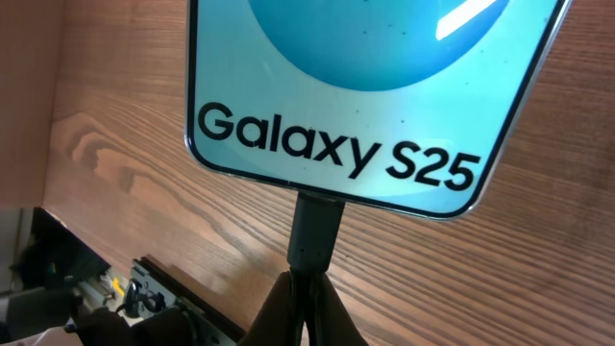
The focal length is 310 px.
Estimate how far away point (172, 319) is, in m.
0.382
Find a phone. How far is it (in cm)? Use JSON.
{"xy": [357, 95], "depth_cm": 6.3}
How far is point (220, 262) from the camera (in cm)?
40.5
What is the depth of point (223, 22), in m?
0.063
